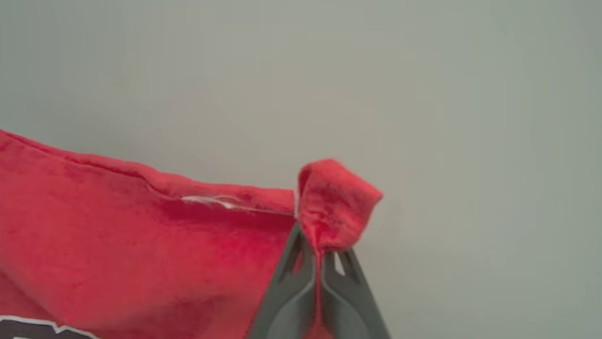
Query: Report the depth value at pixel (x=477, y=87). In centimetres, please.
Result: around 22.2 cm
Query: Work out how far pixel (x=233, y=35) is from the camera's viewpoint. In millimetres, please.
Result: around 255 mm
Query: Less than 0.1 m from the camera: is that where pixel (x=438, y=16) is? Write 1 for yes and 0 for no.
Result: 0
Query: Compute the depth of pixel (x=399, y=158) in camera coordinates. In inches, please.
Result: around 10.4 in
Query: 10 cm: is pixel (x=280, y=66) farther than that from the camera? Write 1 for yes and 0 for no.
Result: 1
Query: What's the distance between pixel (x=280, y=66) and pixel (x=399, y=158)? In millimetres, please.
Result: around 109 mm
